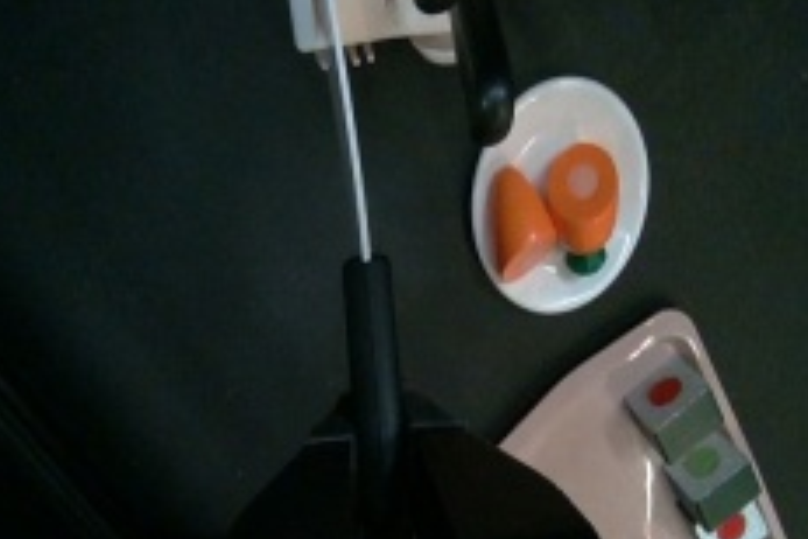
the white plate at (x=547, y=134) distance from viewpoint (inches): 11
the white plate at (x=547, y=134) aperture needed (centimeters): 10
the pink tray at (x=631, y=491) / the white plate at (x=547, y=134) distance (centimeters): 18
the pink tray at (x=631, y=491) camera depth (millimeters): 353
